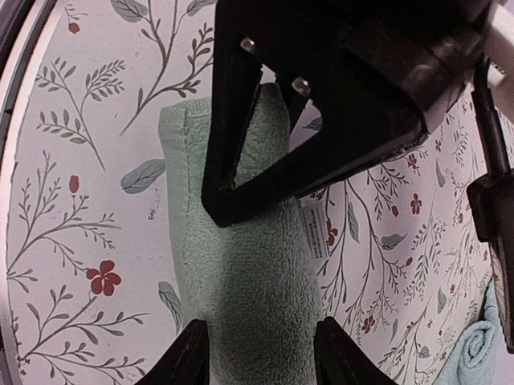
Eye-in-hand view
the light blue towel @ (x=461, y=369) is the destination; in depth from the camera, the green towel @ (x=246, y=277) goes farther
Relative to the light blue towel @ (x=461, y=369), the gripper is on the left.
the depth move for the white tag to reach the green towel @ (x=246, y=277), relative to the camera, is closer
